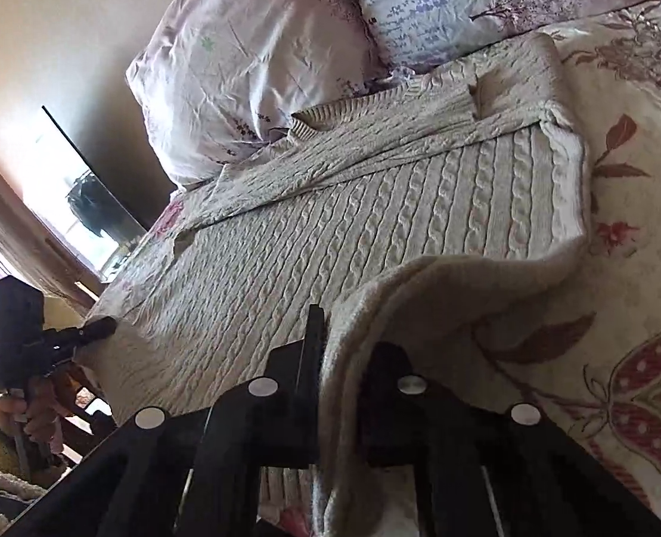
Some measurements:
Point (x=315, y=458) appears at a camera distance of 72 mm.
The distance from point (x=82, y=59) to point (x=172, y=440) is 1095 mm.
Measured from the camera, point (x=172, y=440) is 70 mm away.
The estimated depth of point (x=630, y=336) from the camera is 104 mm.
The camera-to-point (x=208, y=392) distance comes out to 228 mm.
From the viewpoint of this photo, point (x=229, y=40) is 435 mm away.
